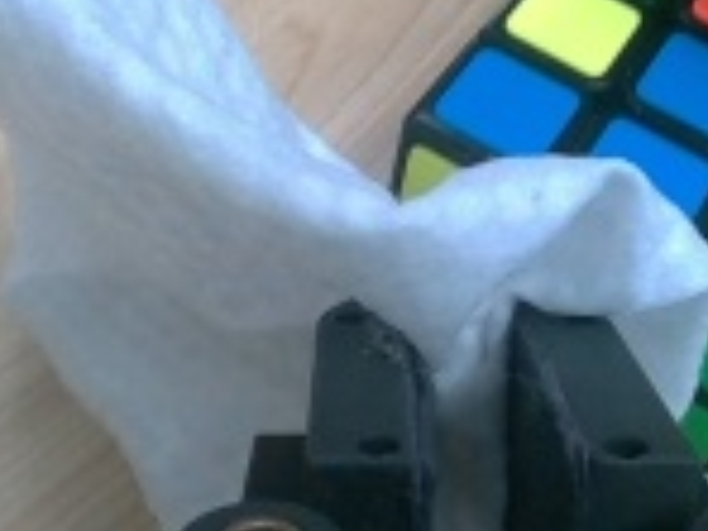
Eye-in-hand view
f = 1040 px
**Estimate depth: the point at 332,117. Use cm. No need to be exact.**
20 cm

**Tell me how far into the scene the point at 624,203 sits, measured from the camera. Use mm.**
77 mm

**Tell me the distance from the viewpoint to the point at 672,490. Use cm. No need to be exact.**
6 cm

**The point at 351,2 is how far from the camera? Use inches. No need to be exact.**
8 in

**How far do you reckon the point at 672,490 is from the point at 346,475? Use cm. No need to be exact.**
2 cm

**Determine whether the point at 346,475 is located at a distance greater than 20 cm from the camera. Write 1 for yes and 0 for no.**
0

